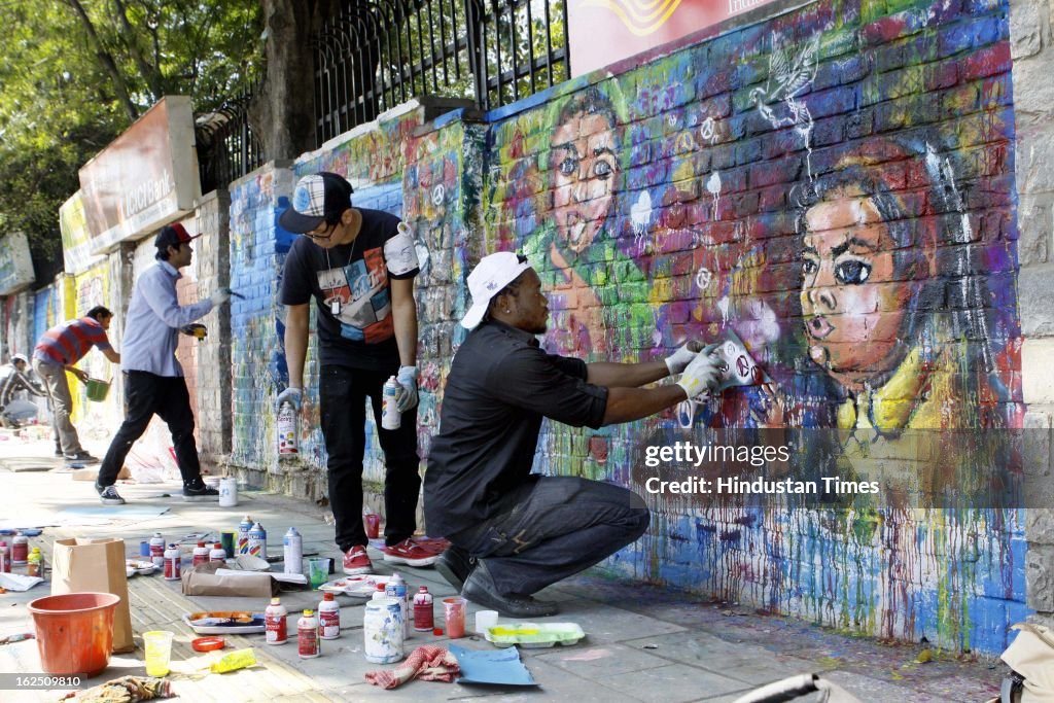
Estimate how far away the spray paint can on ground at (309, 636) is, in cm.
390.4
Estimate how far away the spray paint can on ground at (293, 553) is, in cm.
528.5
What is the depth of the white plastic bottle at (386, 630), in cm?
386.3
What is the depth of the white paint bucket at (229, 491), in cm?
828.9
